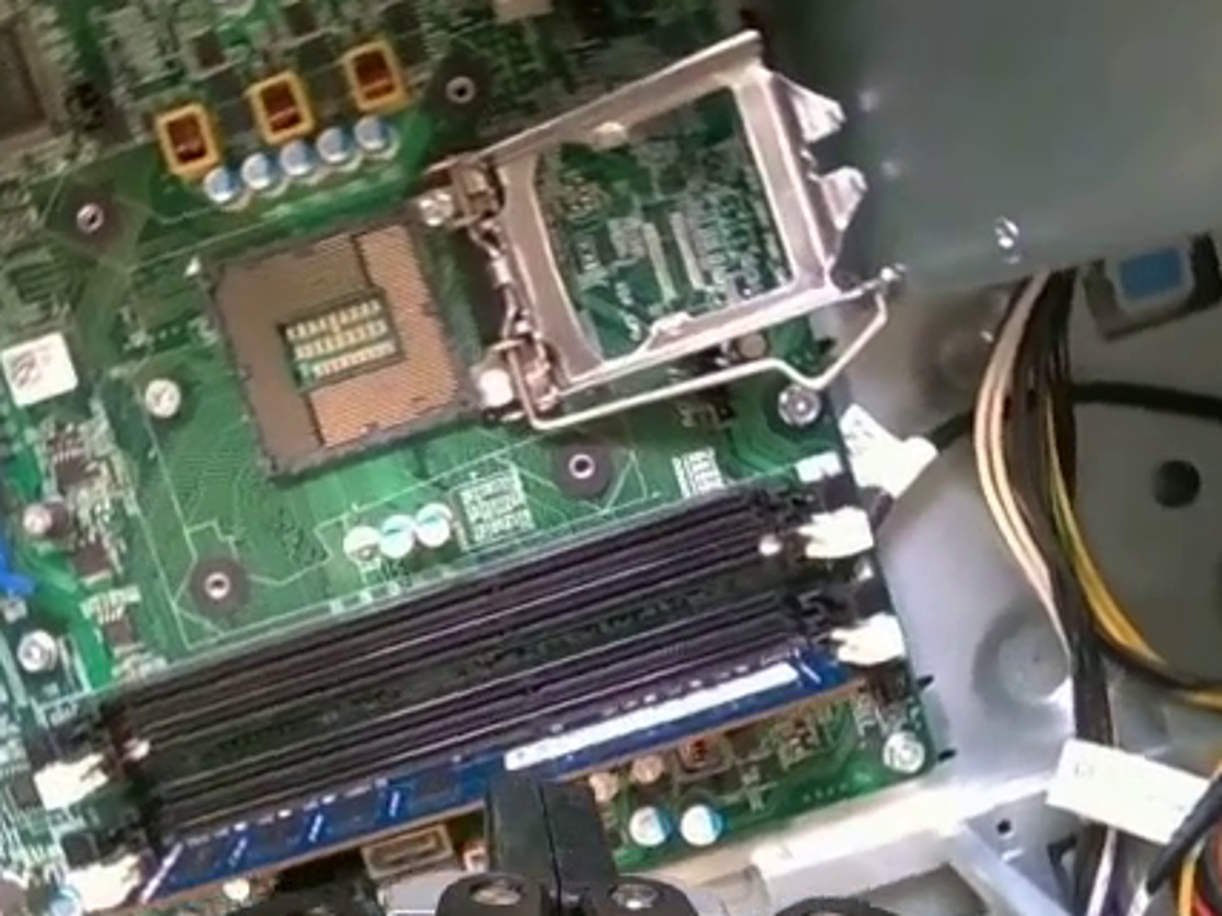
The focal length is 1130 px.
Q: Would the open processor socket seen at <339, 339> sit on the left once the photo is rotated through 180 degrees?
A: No.
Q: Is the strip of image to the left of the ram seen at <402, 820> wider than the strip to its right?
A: No.
